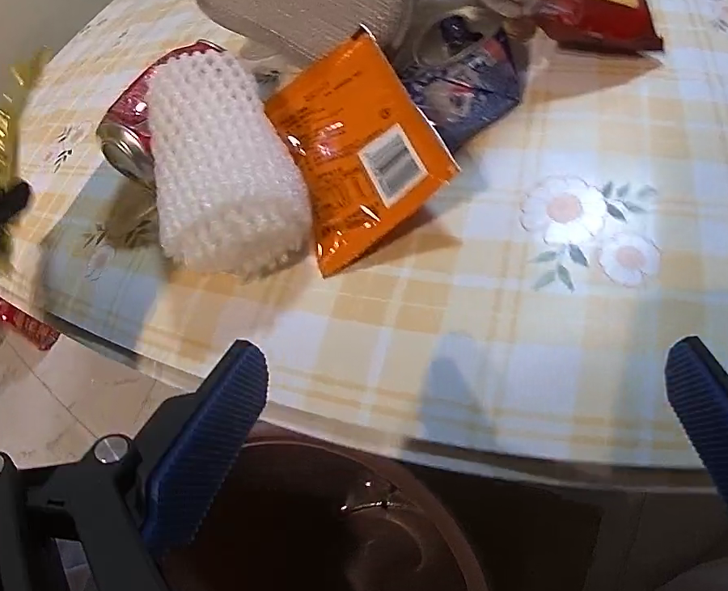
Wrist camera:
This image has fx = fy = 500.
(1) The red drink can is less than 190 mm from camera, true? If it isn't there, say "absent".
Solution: No
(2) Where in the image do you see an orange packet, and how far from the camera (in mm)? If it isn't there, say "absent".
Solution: (355,142), 236 mm
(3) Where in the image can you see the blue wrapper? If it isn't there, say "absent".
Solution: (468,86)
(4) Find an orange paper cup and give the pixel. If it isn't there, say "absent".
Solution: absent
